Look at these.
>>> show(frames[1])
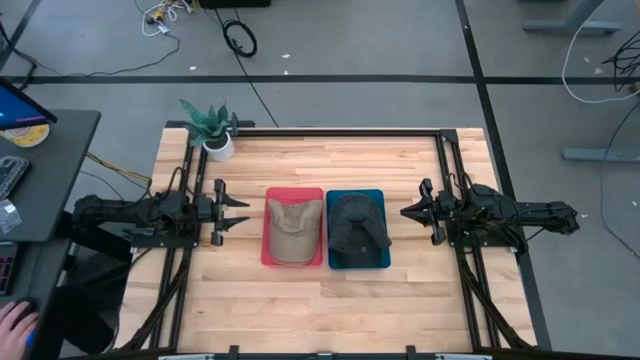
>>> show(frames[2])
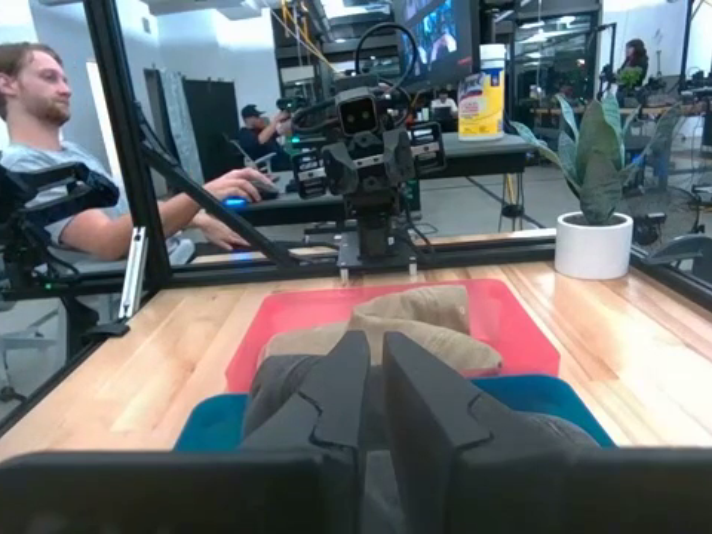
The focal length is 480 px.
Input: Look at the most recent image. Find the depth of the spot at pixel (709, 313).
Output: About 550 millimeters.
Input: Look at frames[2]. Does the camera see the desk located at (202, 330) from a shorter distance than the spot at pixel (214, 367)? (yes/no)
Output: no
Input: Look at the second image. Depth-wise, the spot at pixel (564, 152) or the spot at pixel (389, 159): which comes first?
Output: The spot at pixel (389, 159) is nearer the lens.
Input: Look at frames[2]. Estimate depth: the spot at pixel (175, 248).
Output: About 838 millimeters.
